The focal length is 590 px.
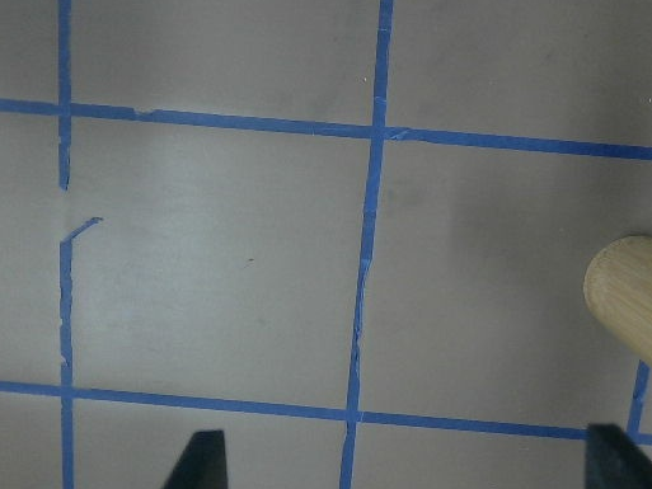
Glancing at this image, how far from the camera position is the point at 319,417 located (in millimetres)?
509

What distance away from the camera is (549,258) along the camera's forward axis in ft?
1.518

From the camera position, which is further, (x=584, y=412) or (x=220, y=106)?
(x=584, y=412)

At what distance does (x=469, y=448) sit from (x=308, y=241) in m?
0.227

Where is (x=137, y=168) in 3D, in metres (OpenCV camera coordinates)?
(-0.149, -0.061, 0.475)

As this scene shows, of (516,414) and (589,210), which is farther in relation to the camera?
(516,414)

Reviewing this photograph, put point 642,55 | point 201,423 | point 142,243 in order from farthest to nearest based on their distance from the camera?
point 201,423 → point 142,243 → point 642,55

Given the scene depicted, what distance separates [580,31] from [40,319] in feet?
1.610

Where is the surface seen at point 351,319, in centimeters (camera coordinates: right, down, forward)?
(2.1, 6.2, 48.8)

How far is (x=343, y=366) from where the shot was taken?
1.632 ft

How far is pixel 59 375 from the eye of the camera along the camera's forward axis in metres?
0.520

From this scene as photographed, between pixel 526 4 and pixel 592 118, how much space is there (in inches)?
3.94

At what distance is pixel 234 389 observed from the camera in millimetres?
510

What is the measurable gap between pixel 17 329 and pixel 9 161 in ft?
0.464

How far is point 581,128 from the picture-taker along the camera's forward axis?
438mm

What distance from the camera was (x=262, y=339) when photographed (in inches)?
19.61

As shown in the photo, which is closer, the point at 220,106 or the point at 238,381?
the point at 220,106

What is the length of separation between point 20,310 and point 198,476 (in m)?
0.448

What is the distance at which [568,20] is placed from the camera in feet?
1.382

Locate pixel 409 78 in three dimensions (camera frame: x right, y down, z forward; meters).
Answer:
(0.064, -0.127, 0.441)

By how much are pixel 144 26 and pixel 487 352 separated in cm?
37.5

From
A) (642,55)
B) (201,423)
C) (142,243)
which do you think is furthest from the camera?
(201,423)

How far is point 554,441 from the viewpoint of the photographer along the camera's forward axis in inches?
19.57
